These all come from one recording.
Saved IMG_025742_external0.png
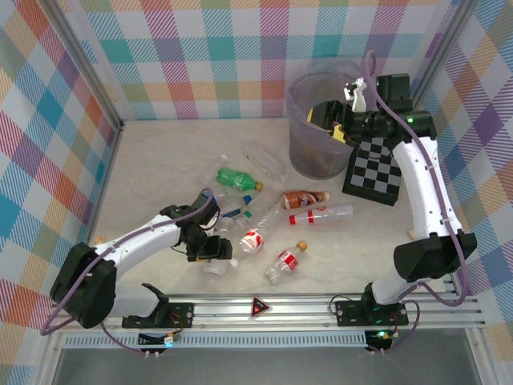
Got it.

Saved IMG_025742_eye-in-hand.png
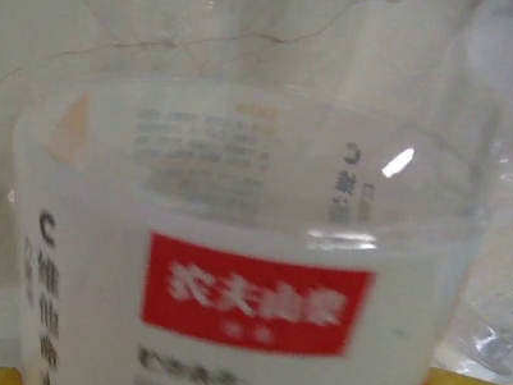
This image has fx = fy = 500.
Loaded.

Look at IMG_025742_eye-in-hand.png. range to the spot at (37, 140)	3.7 inches.
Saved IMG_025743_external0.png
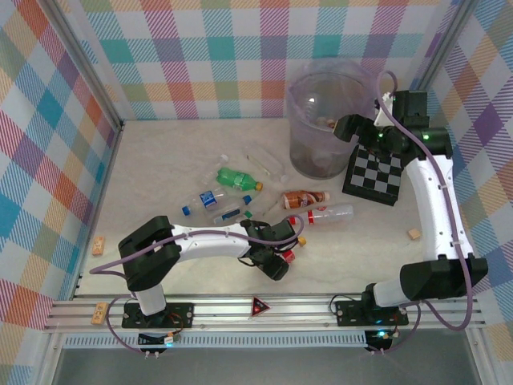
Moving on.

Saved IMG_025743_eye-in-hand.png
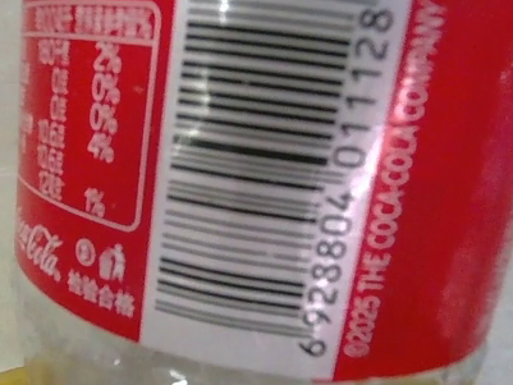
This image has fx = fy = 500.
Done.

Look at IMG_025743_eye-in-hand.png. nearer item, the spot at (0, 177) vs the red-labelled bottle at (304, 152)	The red-labelled bottle at (304, 152).
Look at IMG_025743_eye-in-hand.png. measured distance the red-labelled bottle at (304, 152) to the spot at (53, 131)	1.2 inches.
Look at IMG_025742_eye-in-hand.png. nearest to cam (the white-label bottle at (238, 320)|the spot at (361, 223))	The white-label bottle at (238, 320).
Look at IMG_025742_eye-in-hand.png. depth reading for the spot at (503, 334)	7.4 inches.
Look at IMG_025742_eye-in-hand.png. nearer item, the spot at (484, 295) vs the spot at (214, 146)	The spot at (214, 146).
